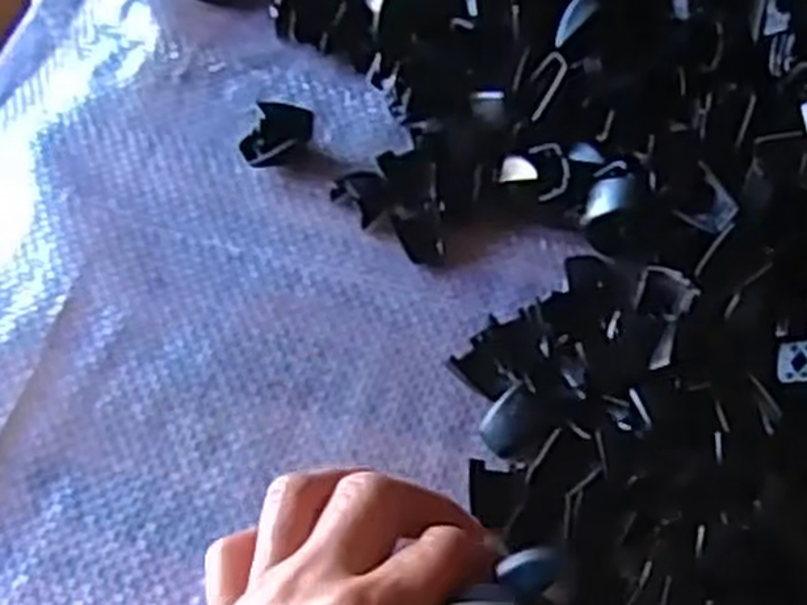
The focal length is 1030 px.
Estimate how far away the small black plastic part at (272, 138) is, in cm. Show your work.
Edges: (241, 139), (312, 139)
Physical size ≈ 2.7 cm
Size in pixels = 312 − 241 = 71 px
Distance from the camera = focal length × physical size ÷ size in pixels = 1030 × 2.7 ÷ 71 = 39.2 cm
